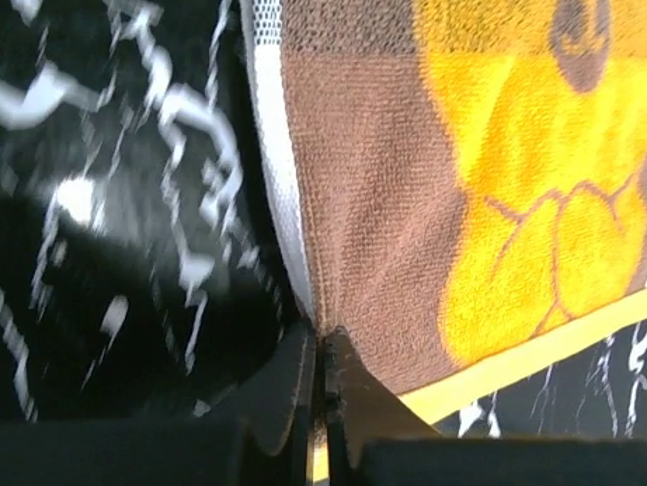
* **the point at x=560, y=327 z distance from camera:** 21.2 centimetres
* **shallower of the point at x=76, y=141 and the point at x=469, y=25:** the point at x=76, y=141
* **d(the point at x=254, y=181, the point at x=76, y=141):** 4.2 centimetres
